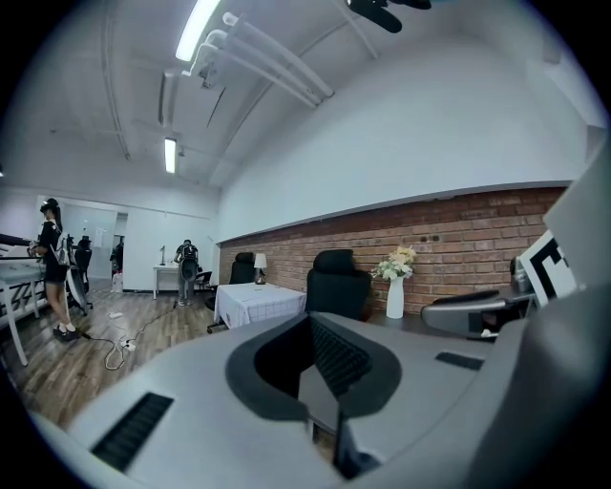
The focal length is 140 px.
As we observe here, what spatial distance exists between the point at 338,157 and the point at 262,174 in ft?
4.17

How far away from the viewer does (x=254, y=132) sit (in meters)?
1.90

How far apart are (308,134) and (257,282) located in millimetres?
1753

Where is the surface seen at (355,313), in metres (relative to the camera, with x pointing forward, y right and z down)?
(0.812, 0.296, 0.426)

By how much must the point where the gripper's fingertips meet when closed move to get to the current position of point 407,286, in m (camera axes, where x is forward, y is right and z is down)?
(0.647, 0.599, 0.199)

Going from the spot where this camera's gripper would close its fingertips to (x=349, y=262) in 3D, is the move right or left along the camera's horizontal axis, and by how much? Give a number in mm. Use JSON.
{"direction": "right", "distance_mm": 266}

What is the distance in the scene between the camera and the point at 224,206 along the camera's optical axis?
3094mm

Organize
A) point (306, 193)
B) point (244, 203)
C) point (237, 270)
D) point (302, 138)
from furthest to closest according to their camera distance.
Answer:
point (244, 203) > point (237, 270) > point (302, 138) > point (306, 193)

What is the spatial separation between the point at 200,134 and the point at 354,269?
3.10 metres

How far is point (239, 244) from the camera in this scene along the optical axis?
8.383ft

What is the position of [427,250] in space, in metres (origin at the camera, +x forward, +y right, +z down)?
(0.699, 0.699, 0.035)

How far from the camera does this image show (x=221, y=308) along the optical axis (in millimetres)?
1258

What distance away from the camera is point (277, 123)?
1769 mm

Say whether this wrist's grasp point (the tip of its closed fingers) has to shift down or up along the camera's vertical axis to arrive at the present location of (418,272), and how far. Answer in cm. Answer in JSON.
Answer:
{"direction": "down", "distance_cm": 11.3}

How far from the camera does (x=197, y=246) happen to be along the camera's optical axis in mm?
3199

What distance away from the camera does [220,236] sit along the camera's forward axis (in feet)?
10.19

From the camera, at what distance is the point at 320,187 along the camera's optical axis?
1.13 metres

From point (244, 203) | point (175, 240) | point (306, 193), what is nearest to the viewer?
point (306, 193)

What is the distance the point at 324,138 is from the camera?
113.2 centimetres

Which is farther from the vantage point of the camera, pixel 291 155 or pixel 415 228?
pixel 291 155

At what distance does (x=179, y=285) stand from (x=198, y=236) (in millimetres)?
1478

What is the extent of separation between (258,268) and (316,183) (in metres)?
1.21

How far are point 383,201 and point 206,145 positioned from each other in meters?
3.12

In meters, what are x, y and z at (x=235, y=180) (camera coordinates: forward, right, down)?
(2.742, -1.540, -1.385)

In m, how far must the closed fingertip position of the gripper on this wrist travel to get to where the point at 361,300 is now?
0.83

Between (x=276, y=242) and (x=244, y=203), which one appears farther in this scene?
(x=244, y=203)

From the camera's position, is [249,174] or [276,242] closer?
[276,242]
